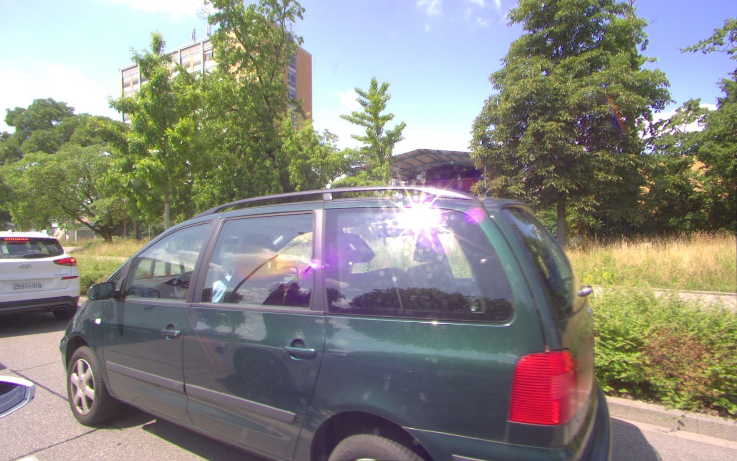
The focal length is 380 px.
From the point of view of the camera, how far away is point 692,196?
16466 millimetres

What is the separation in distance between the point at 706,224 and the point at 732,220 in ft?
4.99

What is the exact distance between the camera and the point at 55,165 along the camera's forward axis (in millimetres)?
26136

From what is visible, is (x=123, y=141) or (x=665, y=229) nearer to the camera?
(x=123, y=141)

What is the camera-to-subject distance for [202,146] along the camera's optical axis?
875 cm

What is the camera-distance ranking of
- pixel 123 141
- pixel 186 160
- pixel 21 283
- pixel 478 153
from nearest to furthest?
pixel 21 283 < pixel 123 141 < pixel 186 160 < pixel 478 153

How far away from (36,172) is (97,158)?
394cm

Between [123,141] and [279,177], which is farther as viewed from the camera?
[279,177]

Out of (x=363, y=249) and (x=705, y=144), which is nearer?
(x=363, y=249)

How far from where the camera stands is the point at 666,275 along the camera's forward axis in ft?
30.2

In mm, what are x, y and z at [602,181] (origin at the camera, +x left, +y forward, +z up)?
(-7935, 12797, 1822)

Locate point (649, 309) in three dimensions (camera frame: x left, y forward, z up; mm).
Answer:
(-2694, 3618, -659)

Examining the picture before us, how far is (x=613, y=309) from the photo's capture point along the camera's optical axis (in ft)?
13.4

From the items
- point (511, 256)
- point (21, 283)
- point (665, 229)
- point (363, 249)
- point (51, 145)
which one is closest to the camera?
point (511, 256)

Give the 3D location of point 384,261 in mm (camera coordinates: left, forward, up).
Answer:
(-82, 1992, -123)

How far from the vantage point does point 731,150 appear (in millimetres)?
14646

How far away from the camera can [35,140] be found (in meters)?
49.6

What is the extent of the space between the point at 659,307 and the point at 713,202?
16624 millimetres

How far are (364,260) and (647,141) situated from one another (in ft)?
74.5

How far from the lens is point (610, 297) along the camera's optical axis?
13.9ft

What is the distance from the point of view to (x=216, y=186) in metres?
21.1

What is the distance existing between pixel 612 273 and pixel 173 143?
1039 cm

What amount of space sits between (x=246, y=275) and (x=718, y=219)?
22.9 meters
